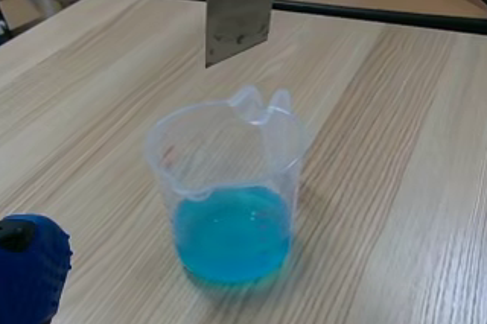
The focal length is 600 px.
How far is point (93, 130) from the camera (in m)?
0.525
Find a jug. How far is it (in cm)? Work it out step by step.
Pixel: (225, 157)
Edges: (212, 102), (267, 275)
Size in the image = √((267 - 212)² + (275 - 102)²) = 182 px
Physical size ≈ 11.3 cm
Distance from the camera = focal length × physical size / size in the image = 600 × 11.3 / 182 = 37.3 cm
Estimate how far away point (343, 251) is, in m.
0.392
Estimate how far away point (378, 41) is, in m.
0.652
